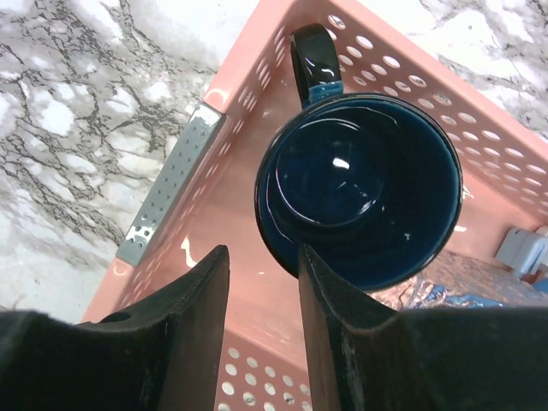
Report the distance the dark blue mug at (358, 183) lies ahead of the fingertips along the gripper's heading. 0.058 metres.
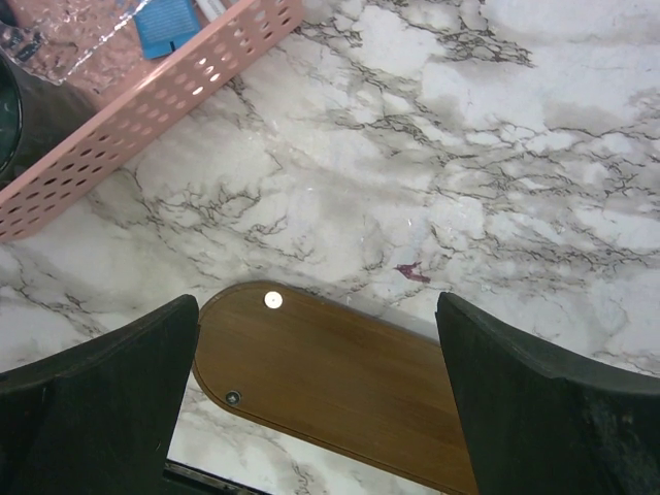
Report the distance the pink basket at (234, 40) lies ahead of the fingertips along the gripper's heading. 0.168 metres.
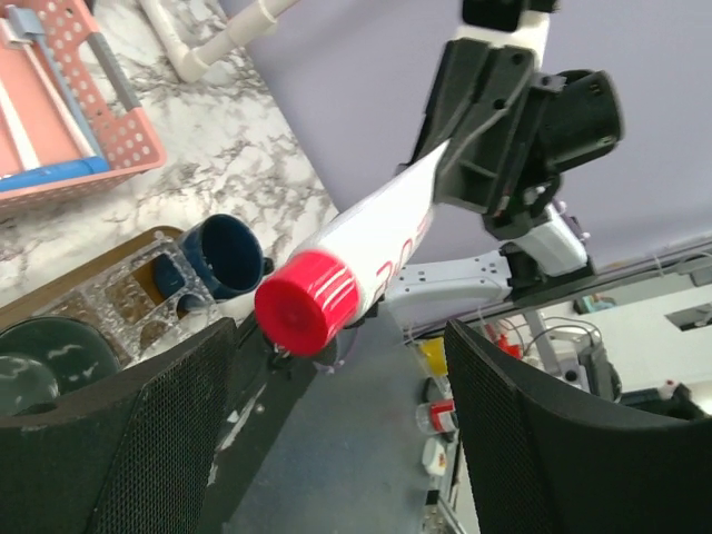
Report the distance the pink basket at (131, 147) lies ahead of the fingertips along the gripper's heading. 0.319 metres.
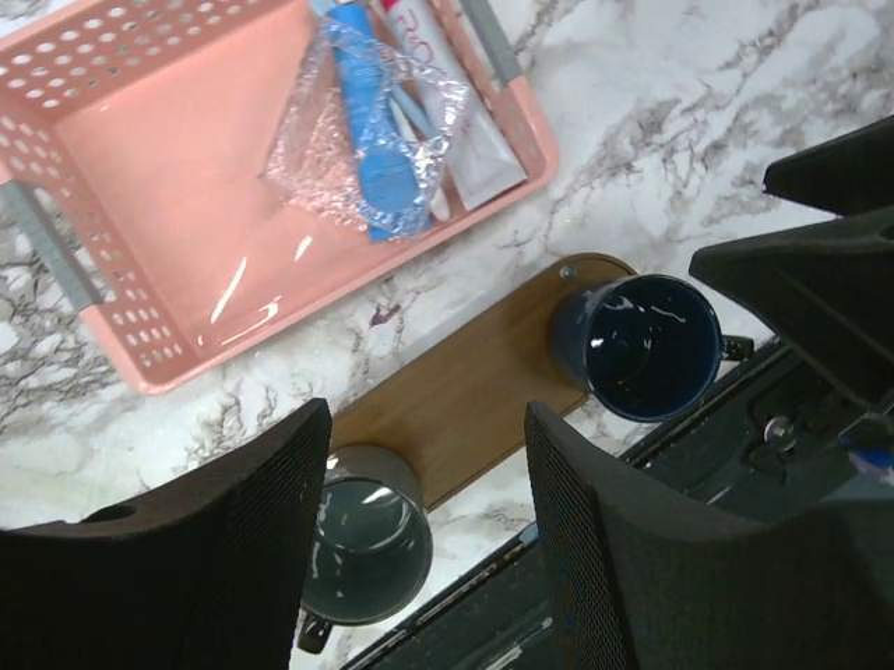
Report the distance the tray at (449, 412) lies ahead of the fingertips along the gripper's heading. 0.139 metres.
